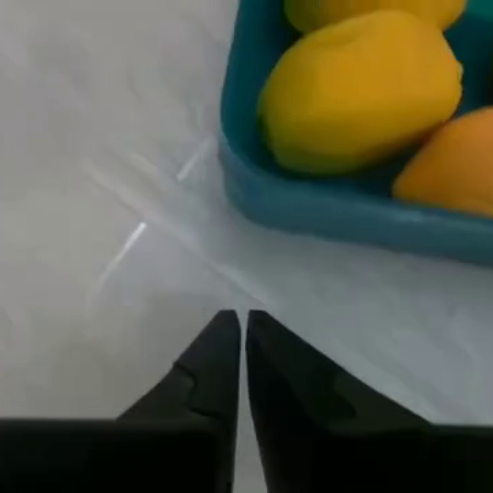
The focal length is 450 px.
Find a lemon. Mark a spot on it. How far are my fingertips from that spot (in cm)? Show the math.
Where the fingertips would meet: at (247, 325), depth ~ 10.9 cm
Lemon: at (360, 91), depth ~ 13.2 cm
Forward = object depth - fingertip depth = 13.2 - 10.9 = 2.3 cm
Right of the fingertips ~ 3.6 cm
Down from the fingertips ~ -6.6 cm
Total distance = sqrt(forward**2 + right**2 + down**2) = sqrt(2.3**2 + 3.6**2 + (-6.6)**2) = 7.9 cm
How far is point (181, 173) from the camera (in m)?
0.168
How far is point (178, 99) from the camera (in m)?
0.173
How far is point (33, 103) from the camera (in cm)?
16.9
